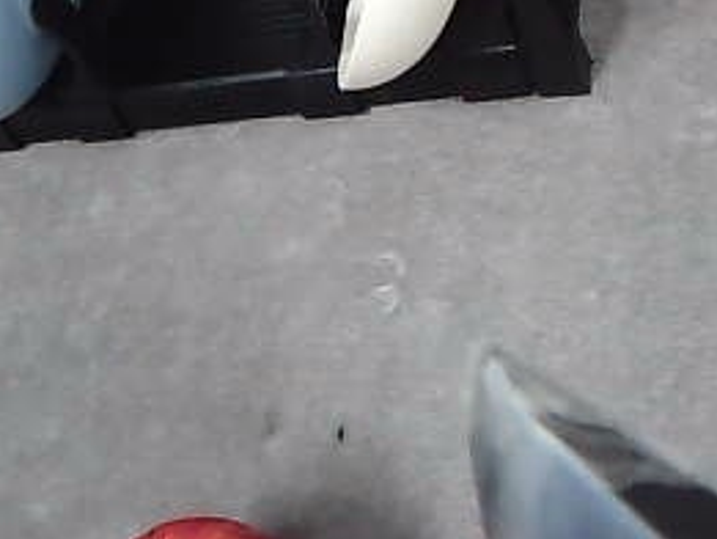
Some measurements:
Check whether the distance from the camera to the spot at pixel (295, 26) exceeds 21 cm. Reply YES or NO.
YES.
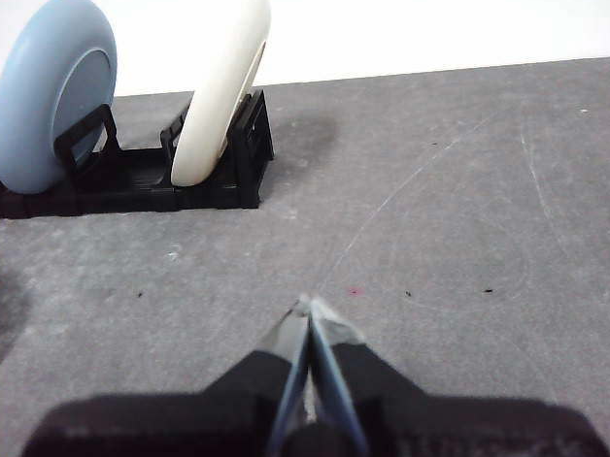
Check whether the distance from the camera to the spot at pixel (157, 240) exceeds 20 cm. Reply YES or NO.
YES.
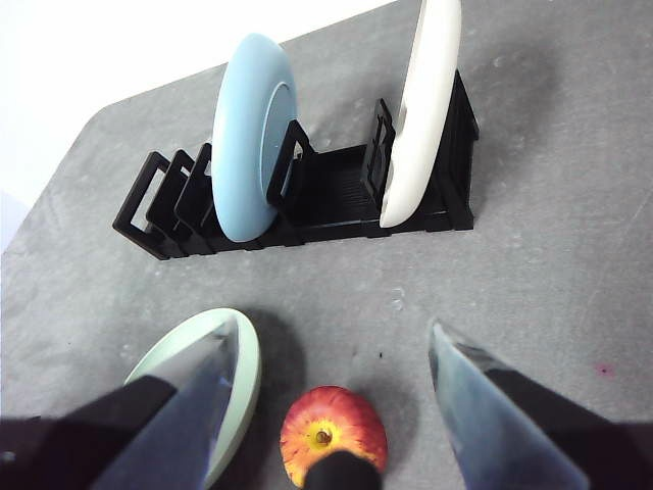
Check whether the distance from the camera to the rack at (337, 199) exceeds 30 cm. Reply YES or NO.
YES.
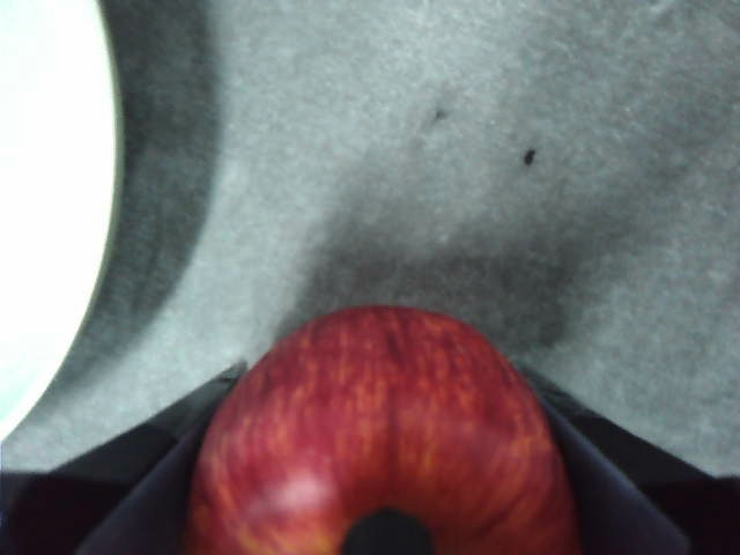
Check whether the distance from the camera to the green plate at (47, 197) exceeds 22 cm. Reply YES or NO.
NO.
